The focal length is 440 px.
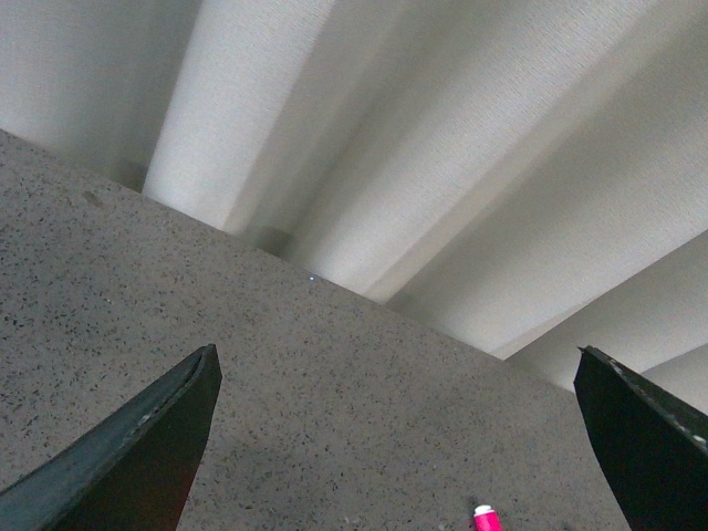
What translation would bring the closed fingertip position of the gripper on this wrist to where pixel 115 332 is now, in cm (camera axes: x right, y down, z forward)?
(-14.8, 1.4, 15.5)

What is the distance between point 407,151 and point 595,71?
0.401 feet

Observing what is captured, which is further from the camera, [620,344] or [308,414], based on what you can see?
[620,344]

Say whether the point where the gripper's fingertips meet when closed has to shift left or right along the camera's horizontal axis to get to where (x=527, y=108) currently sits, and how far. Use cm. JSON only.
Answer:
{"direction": "right", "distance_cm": 9.5}

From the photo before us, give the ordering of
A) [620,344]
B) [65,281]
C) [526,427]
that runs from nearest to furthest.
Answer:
[65,281] < [526,427] < [620,344]

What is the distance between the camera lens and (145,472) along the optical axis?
0.071 metres

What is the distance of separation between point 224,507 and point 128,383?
8.5 cm

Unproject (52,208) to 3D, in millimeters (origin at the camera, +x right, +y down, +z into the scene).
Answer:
(-197, -41, 286)

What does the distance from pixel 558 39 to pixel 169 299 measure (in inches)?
11.00

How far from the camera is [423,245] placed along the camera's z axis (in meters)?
0.355

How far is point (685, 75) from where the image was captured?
27.8 cm

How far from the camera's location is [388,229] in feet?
1.136

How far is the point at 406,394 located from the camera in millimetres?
355

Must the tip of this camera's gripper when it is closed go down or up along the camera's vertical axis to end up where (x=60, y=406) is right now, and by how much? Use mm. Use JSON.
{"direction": "down", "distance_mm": 46}

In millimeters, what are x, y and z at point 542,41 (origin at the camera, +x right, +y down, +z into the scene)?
(105, -128, 243)

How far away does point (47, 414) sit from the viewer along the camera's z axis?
212mm

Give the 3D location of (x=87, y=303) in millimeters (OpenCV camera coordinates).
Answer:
(-157, 19, 258)

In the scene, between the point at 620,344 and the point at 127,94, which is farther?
the point at 620,344

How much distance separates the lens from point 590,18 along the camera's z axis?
0.228m

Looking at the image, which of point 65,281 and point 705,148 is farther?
point 705,148

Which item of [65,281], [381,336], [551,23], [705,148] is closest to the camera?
[551,23]

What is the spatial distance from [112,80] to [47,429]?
0.222 meters

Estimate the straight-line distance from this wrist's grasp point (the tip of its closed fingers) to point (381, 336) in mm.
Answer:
283

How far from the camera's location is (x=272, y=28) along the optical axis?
0.809 ft

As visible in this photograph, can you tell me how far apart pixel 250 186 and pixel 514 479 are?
1.044 feet

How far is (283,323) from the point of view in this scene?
1.088ft

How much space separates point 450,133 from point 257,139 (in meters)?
0.130
